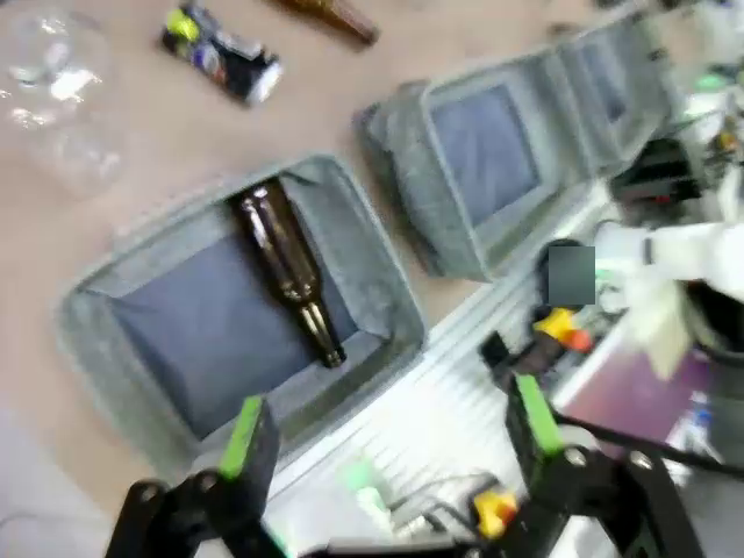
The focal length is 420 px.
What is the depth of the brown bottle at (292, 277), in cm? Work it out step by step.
Real size ≈ 4.7 cm
Edges: (271, 287), (317, 266)
Size in pixels = sqrt((317 - 271)^2 + (287 - 266)^2) = 51 px
Distance from the camera = focal length * real size / size in pixels = 420 * 4.7 / 51 = 38.7 cm
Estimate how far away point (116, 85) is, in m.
0.333
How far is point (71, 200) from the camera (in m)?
0.321
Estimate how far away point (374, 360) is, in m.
0.433
